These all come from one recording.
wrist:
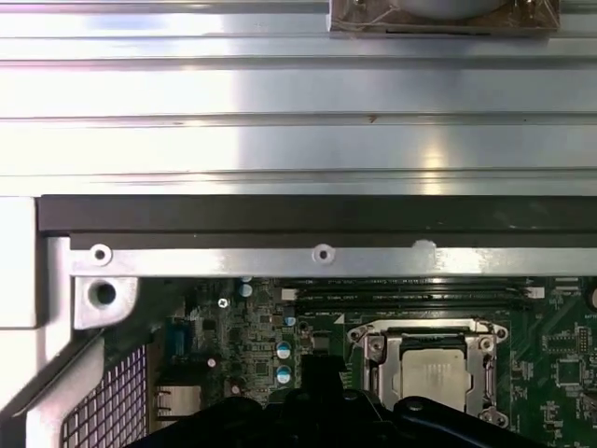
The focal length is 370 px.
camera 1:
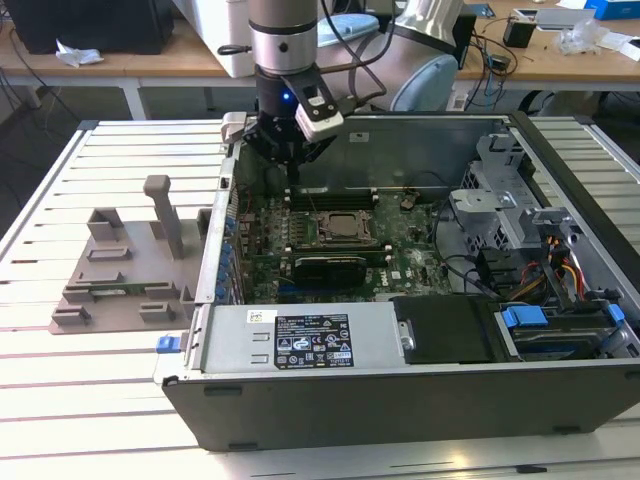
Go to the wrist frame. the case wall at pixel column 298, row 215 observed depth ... 8.4 cm.
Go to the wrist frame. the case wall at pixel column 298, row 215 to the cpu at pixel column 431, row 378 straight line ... 19.3 cm.
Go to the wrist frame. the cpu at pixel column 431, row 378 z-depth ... 22.9 cm.
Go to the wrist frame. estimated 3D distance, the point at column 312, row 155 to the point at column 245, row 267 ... 19.5 cm.
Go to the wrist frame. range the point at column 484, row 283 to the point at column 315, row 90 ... 17.5 cm.
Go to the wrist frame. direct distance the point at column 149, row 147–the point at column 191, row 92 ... 4.8 cm.
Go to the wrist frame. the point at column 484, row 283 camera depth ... 23.6 cm.
